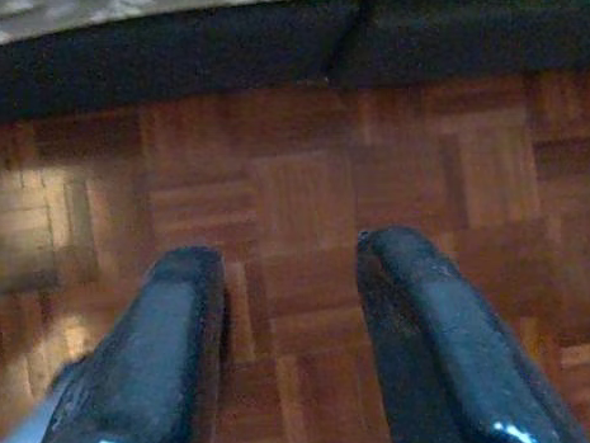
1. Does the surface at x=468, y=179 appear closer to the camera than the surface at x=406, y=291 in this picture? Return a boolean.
False
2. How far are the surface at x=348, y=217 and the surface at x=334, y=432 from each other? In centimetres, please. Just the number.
29.4
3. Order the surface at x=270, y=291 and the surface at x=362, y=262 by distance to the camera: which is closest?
surface at x=362, y=262
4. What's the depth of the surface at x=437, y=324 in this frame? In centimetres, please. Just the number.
6.7
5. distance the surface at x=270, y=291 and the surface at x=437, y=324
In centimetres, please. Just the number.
61.7
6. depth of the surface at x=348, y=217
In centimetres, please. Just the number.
69.4
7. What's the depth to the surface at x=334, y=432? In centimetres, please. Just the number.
69.3
